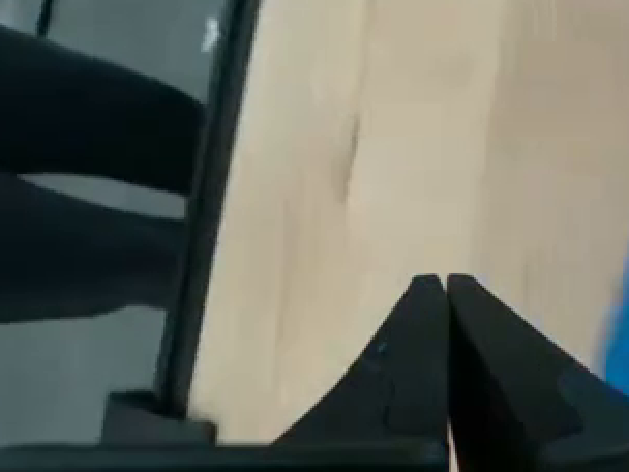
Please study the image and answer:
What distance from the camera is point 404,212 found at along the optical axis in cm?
20.1

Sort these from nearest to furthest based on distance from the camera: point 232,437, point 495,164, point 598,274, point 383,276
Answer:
point 598,274 < point 495,164 < point 383,276 < point 232,437

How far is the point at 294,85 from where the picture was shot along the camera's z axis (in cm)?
23.6

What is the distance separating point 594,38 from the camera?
16.9cm

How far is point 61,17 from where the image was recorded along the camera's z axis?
1978 millimetres

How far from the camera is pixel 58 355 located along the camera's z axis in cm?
179.2

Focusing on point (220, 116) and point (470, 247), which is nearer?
point (470, 247)

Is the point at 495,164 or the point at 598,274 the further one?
the point at 495,164

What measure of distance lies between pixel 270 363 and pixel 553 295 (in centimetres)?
10.0

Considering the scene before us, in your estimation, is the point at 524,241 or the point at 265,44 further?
the point at 265,44

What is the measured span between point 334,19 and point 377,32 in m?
0.020

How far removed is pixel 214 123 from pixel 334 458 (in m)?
0.235

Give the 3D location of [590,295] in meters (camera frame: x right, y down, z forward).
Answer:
(0.069, 0.015, 0.163)

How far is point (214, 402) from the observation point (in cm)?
24.3

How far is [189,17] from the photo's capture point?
160.1cm

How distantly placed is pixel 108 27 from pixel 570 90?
5.997 ft

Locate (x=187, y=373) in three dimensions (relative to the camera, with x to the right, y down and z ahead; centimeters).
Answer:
(-4.5, 4.9, 25.4)

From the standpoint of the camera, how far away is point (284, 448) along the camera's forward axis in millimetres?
37

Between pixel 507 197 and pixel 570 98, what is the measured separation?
1.24 inches

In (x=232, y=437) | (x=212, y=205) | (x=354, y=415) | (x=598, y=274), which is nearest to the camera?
(x=354, y=415)

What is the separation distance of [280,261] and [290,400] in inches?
1.78

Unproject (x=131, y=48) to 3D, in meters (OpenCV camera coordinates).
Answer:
(-0.462, -0.479, 1.732)

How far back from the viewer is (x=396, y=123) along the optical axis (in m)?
0.206
